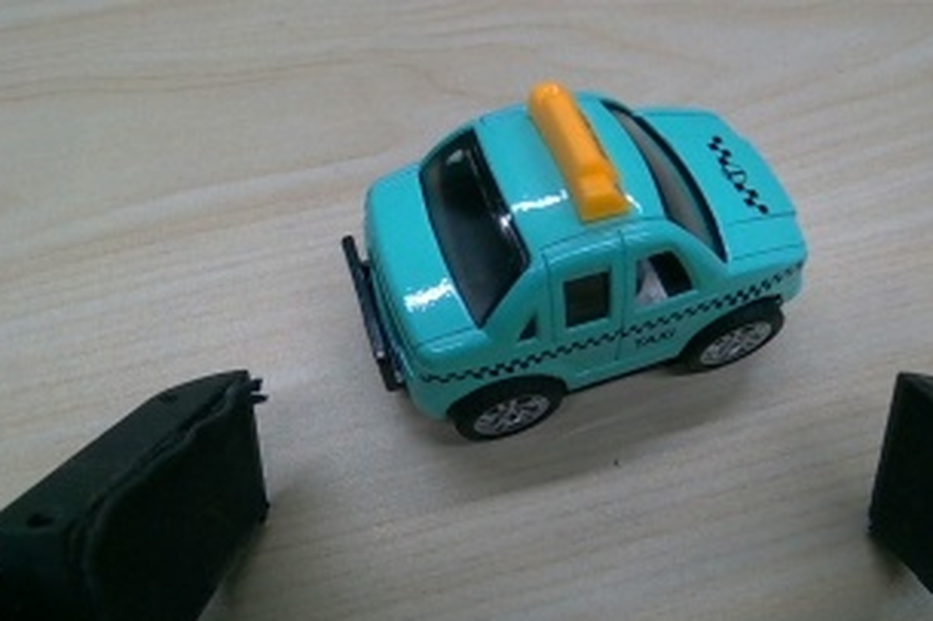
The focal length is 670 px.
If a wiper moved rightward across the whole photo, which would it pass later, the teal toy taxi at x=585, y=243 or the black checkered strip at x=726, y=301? the black checkered strip
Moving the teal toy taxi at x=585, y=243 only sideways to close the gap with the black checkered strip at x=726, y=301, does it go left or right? right
